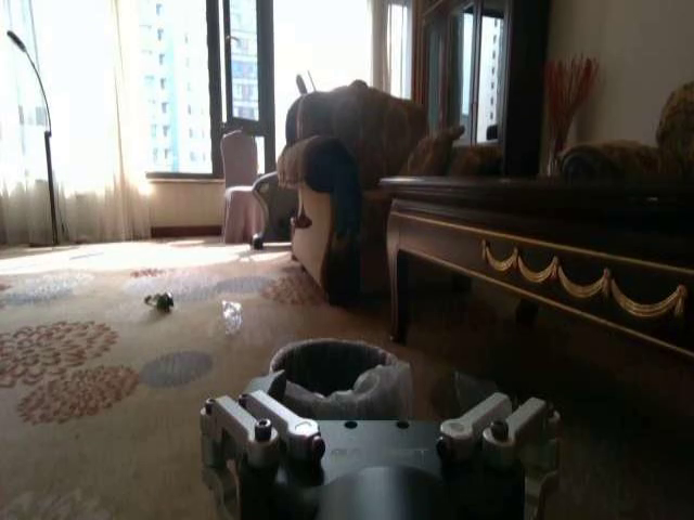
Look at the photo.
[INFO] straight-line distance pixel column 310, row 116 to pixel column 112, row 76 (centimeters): 249
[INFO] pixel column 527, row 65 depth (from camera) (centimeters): 307
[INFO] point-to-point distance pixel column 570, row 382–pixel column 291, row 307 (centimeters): 124
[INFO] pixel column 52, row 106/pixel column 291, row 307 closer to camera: pixel column 291, row 307
